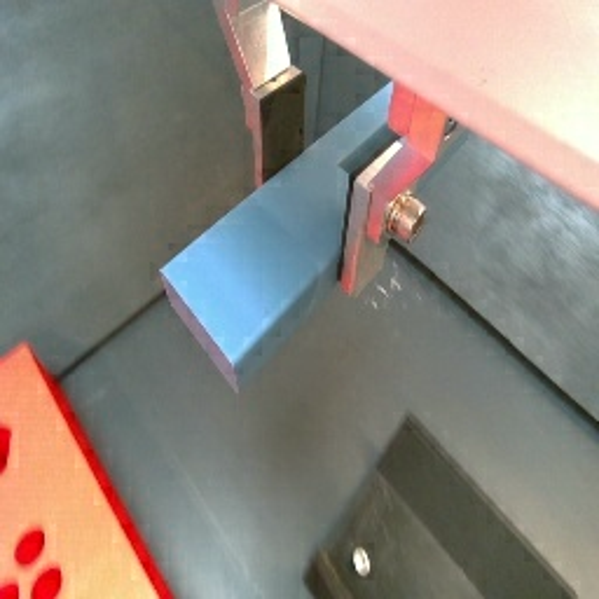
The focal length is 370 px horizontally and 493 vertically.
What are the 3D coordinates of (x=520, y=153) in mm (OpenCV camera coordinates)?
(40, -20, 64)

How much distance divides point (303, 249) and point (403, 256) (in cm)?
25.2

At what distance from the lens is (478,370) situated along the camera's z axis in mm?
315

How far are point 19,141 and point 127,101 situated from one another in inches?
3.17

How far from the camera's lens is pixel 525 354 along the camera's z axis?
1.018 ft

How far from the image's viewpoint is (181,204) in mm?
330

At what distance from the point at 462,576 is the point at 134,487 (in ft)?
0.748

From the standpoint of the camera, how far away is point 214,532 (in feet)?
0.820

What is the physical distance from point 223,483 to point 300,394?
0.257 feet

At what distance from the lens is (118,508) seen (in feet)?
0.744

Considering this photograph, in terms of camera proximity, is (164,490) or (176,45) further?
(176,45)

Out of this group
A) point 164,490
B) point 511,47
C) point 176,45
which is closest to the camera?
point 511,47

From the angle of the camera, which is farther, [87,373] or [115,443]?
[87,373]

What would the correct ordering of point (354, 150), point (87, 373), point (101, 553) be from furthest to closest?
point (87, 373)
point (101, 553)
point (354, 150)

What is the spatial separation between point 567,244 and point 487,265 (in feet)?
0.195

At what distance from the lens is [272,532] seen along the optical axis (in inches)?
9.91

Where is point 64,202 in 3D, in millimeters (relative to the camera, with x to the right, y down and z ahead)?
(-176, -58, 281)

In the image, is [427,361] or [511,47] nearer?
[511,47]

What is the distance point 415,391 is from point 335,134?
190mm

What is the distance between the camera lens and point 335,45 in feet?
1.296

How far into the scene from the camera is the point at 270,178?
6.43 inches

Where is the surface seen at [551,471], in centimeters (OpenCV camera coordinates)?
(19.9, 9.8, 27.9)

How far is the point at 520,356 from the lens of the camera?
32.3 cm
